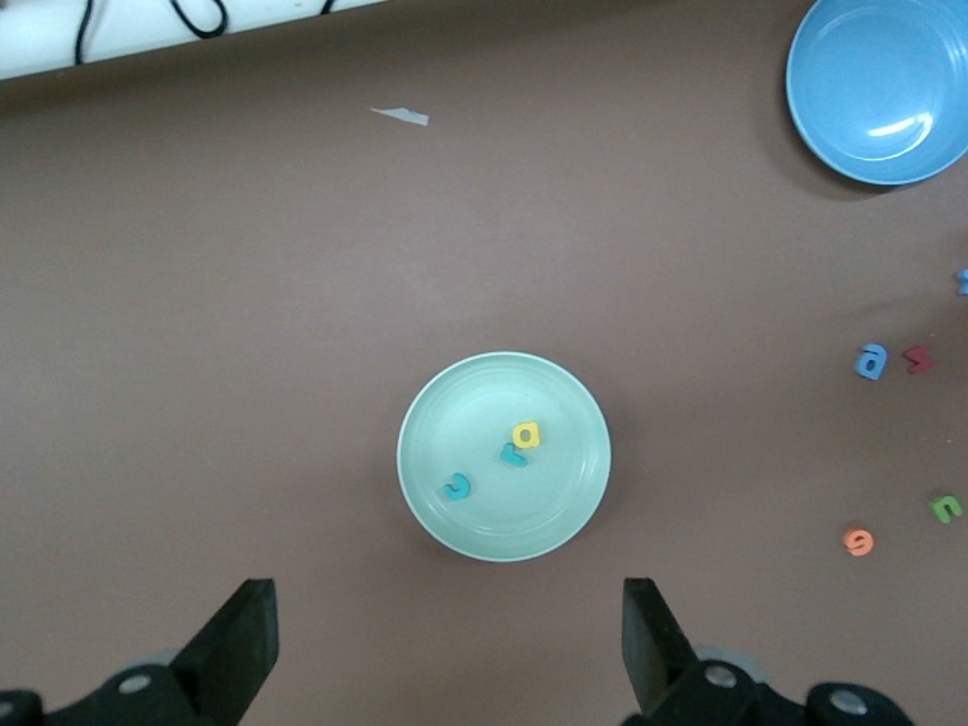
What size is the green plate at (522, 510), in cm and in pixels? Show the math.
Actual size ≈ 19.6 cm
Edge pixels: (398, 456), (610, 456)
Size in the image = 610 - 398 = 212 px
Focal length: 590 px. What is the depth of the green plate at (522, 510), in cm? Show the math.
Distance from the camera = focal length * actual size / size in the image = 590 * 19.6 / 212 = 54.5 cm
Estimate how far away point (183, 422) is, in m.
0.56
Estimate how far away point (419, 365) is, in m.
0.56
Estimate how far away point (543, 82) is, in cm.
54.9
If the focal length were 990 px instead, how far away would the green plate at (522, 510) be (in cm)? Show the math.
Distance from the camera = focal length * actual size / size in the image = 990 * 19.6 / 212 = 91.5 cm
